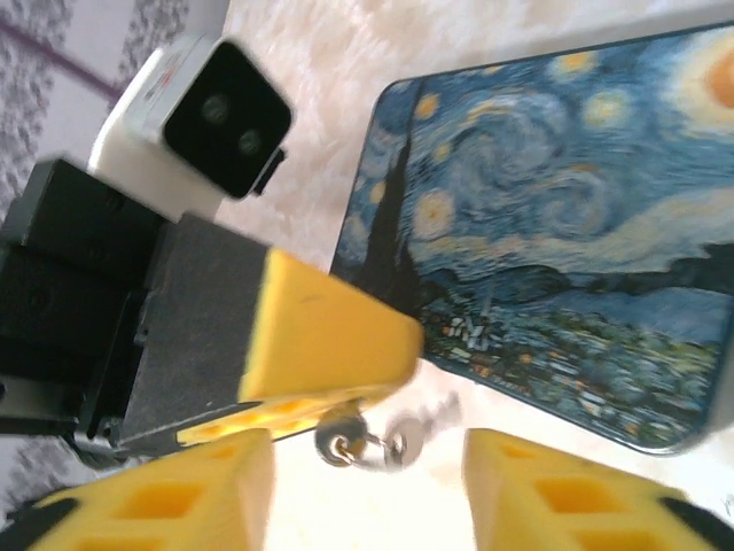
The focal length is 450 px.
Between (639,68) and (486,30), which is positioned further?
(486,30)

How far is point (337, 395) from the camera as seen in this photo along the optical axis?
0.10m

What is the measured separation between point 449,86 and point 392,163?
4.4 centimetres

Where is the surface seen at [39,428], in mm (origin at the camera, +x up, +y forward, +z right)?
(-39, 118, -86)

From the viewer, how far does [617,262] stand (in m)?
0.14

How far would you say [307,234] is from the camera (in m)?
0.40

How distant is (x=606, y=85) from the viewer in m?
0.15

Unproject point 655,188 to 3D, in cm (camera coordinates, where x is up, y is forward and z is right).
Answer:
(2.8, 13.8, 8.9)

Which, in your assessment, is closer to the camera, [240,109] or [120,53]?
[240,109]

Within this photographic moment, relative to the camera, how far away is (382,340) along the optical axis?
0.344 feet

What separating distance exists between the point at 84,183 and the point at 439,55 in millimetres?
277

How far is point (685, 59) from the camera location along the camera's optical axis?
0.14 metres

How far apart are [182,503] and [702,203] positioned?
0.490 feet

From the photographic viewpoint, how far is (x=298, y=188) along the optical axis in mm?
422

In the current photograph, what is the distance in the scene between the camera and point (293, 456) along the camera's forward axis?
355 mm

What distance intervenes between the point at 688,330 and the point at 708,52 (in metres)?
0.08

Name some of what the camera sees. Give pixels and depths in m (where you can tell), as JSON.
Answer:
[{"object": "key", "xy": [404, 440]}, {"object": "small metal ring", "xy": [341, 442]}, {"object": "night-sky tin box", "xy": [551, 230], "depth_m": 0.160}]
